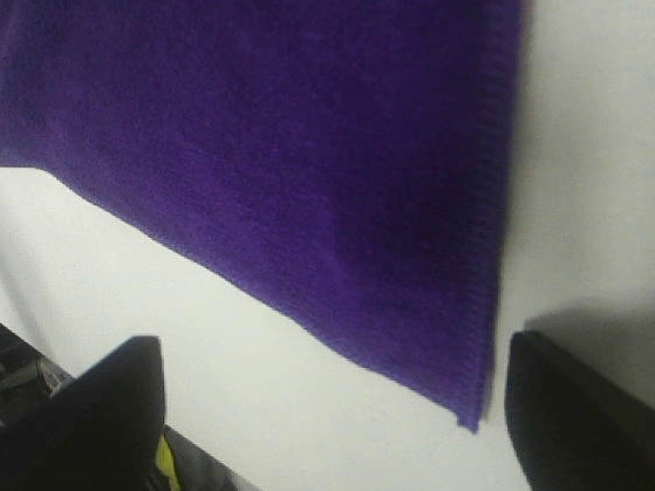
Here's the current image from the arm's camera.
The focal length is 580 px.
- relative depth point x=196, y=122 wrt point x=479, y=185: 3.7 cm
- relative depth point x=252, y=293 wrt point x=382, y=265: 3.9 cm
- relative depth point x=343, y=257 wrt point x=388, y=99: 2.8 cm
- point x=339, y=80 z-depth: 10.3 cm
